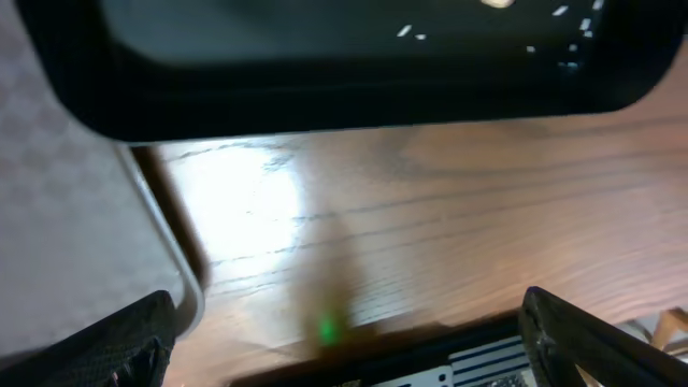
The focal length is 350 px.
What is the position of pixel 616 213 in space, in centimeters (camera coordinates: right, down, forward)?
(21.9, 1.7, 27.4)

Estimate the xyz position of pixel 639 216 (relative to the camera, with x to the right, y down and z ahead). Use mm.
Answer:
(242, 20, 280)

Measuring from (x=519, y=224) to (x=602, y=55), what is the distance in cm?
12.3

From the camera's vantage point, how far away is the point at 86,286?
22.3 cm

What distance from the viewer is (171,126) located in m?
0.16

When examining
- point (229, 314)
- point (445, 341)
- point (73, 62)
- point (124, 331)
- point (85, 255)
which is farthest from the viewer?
point (445, 341)

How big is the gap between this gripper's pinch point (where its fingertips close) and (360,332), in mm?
216

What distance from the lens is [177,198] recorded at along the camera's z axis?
207 millimetres

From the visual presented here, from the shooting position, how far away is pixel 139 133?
150mm

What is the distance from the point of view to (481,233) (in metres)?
0.26

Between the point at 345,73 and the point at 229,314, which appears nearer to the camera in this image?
the point at 345,73

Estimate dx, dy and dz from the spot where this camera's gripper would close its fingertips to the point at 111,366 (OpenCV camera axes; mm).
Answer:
(-48, 2, -22)

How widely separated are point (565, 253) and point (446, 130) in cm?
16.8

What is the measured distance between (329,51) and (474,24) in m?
0.08

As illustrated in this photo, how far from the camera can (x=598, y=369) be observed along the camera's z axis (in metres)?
0.06

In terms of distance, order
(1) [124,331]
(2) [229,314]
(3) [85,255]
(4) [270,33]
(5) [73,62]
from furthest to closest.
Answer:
(2) [229,314]
(3) [85,255]
(4) [270,33]
(5) [73,62]
(1) [124,331]

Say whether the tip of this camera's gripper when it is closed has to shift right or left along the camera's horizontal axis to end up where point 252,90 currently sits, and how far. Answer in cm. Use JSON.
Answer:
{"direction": "left", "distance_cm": 4.6}

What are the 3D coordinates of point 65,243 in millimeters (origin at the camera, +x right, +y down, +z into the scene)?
(-164, 31, 205)

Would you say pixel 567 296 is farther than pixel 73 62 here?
Yes

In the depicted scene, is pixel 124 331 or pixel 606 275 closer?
pixel 124 331

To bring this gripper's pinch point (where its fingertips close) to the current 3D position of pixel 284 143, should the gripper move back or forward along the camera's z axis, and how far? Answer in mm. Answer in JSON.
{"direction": "forward", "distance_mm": 106}

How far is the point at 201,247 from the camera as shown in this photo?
226 mm

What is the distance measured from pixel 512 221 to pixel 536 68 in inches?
4.44

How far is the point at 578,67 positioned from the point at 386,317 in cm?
22.2

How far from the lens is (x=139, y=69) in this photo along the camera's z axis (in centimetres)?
16.7

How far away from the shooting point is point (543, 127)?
223mm
